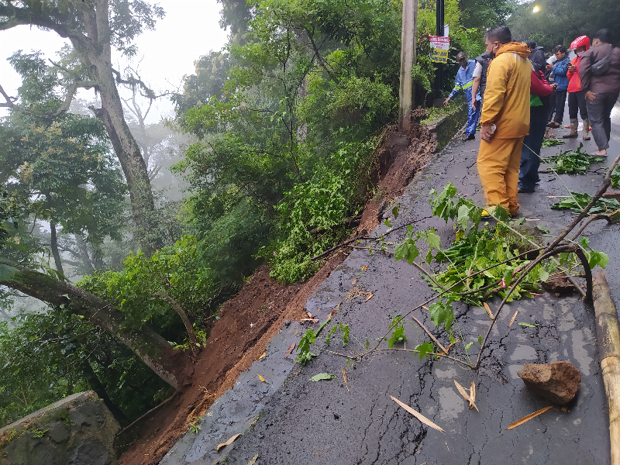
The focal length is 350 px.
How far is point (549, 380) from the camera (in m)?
1.825
